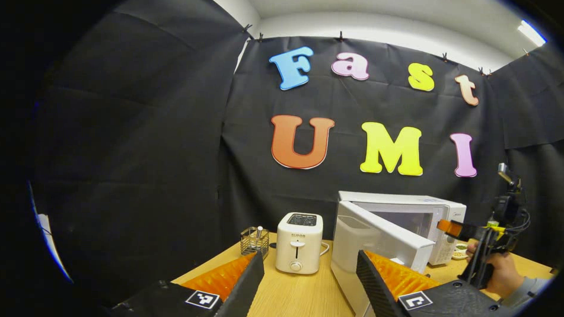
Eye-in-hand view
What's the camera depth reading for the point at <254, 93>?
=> Depth: 1.020 m.
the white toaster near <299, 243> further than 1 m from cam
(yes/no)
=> No
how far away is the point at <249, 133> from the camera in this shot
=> 0.983 m, roughly.
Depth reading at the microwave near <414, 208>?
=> 0.410 m from the camera.
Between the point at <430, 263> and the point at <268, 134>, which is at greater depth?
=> The point at <268, 134> is further away.
